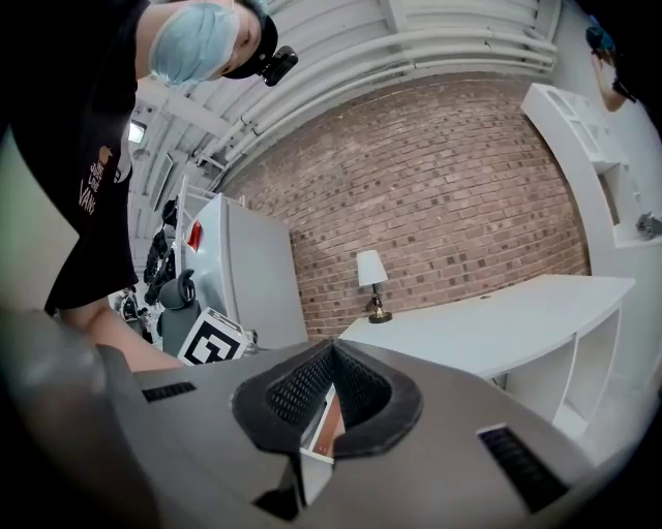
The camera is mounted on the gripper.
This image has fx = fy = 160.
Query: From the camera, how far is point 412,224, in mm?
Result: Approximately 863 mm.
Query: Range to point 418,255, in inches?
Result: It's about 33.2 in away.
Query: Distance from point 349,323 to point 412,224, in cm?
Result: ~75.8 cm
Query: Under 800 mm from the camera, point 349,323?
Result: nope
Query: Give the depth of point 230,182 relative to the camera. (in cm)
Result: 177.4 cm, roughly.
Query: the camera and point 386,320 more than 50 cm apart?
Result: yep
